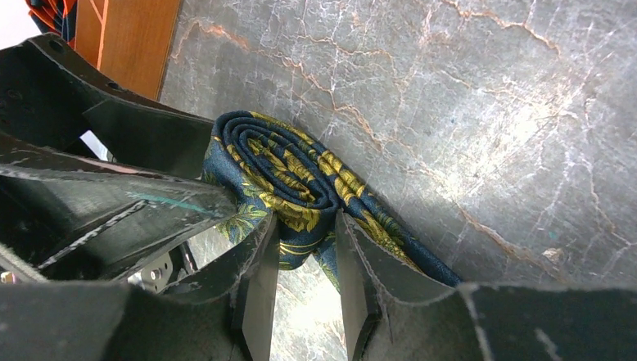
The distance between the lens and the spot at pixel <504, 267> is 11.3 cm.
The depth of the spot at pixel <197, 286> is 7.4 cm.
Judging by eye, the spot at pixel <304, 172> is 15.7 cm from the camera.
